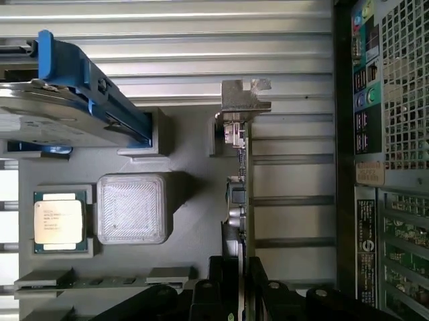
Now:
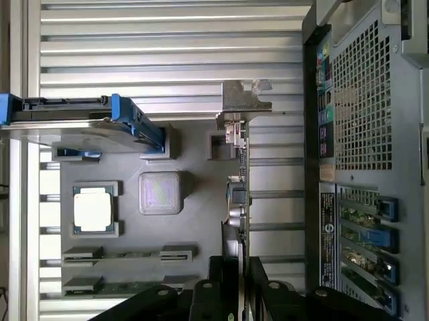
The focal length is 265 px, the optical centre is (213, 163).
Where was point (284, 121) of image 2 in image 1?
[307, 107]
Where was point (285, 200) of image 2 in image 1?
[310, 208]
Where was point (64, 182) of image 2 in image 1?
[22, 185]
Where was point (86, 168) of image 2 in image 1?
[52, 167]
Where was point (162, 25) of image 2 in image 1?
out of view
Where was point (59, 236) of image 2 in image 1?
[17, 255]
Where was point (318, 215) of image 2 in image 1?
[353, 228]
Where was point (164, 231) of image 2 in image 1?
[153, 248]
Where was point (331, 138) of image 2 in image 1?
[376, 126]
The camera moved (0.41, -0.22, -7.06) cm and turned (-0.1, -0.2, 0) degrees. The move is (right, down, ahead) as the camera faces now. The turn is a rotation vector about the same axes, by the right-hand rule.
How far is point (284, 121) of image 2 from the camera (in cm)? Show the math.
Same point in image 1: (307, 107)
Lens distortion: small
Without the rotation = (307, 107) rotated by (0.1, 0.2, 0) degrees = (308, 106)
Parallax in x = 308 - 284 = 24 px
Pixels from centre = 308 - 213 = 95 px
Depth = (focal length · move right - pixels from centre · move ahead) / parallax = (265 · 0.41 - 95 · (-7.06)) / 24 = (108.65 - (-670.7)) / 24 = 779.35 / 24 = 32.5 cm
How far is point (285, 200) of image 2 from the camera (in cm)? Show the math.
Same point in image 1: (310, 208)
Lens distortion: small
Without the rotation = (310, 208) rotated by (0.1, 0.2, 0) degrees = (311, 208)
Parallax in x = 311 - 285 = 26 px
Pixels from centre = 311 - 213 = 98 px
Depth = (focal length · move right - pixels from centre · move ahead) / parallax = (265 · 0.41 - 98 · (-7.06)) / 26 = (108.65 - (-691.88)) / 26 = 800.53 / 26 = 30.8 cm
